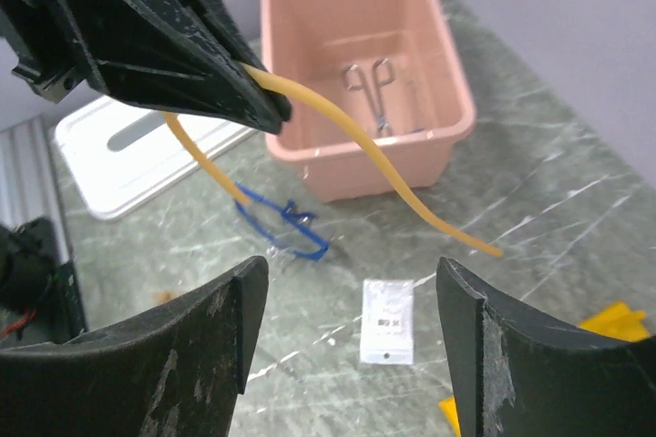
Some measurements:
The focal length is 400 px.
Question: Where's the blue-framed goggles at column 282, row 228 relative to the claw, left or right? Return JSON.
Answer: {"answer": "left"}

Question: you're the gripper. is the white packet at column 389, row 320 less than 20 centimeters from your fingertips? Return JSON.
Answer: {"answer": false}

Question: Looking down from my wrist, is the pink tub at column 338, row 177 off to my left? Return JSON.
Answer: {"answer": true}

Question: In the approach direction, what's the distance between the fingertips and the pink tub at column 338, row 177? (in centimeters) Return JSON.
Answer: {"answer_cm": 24.2}

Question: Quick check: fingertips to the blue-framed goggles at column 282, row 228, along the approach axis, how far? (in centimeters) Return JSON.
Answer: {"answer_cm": 23.9}

